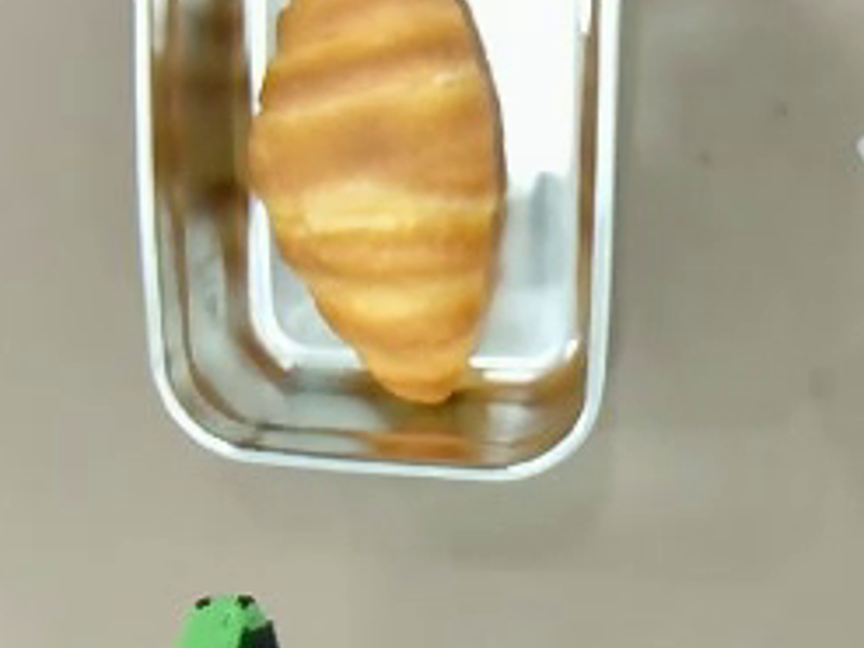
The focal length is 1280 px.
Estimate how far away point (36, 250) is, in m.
0.393
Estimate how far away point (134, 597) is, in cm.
42.5
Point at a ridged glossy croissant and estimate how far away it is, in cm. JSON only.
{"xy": [376, 141], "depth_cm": 32.8}
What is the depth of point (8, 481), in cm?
41.7
